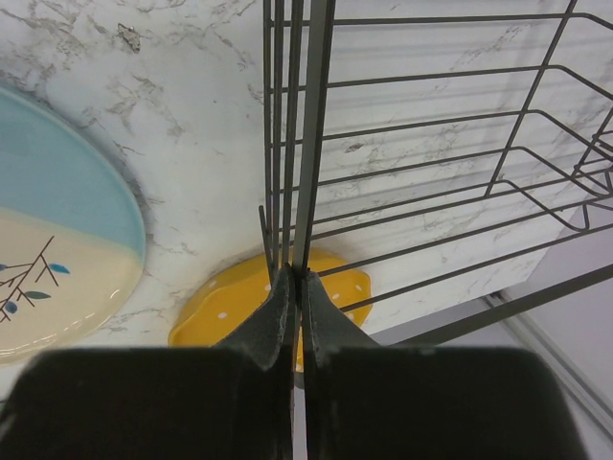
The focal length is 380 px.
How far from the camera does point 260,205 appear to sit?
0.868ft

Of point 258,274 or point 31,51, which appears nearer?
point 31,51

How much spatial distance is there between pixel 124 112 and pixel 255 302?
0.609ft

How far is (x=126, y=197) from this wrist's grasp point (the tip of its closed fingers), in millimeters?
125

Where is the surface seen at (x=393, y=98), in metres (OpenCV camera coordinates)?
(0.059, -0.088, 0.248)

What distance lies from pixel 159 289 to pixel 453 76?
26.0 centimetres

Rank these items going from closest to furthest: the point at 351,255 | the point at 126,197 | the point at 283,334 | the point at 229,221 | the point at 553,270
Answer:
the point at 283,334 → the point at 126,197 → the point at 229,221 → the point at 351,255 → the point at 553,270

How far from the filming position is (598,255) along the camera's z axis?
0.457 m

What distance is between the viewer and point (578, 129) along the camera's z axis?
13.83 inches

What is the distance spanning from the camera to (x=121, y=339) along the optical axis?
11.88 inches

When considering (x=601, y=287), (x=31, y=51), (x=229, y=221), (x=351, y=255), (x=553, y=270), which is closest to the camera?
(x=31, y=51)

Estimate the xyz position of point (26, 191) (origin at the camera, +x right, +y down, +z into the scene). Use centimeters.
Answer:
(-14.3, -2.0, 19.1)

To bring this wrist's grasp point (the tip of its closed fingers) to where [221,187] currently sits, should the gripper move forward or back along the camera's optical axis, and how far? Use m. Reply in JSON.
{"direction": "forward", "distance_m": 0.094}

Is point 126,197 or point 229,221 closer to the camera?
point 126,197

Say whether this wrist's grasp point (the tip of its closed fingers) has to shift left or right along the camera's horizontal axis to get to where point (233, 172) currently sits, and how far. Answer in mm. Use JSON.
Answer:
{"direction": "left", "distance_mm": 44}

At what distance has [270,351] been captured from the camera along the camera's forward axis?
77 millimetres

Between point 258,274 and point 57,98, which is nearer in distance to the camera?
point 57,98

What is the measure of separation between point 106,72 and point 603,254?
0.544 m

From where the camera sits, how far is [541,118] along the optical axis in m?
0.320

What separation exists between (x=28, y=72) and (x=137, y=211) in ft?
0.271

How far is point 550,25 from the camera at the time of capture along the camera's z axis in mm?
258

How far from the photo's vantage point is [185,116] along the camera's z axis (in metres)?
0.203

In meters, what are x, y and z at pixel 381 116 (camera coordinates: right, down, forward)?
(0.052, -0.078, 0.254)

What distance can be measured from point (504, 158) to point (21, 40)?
342mm

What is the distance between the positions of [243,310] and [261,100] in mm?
181

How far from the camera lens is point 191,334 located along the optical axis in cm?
31.3

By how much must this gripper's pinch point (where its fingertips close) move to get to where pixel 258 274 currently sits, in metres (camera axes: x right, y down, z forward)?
(-0.033, 0.012, 0.134)
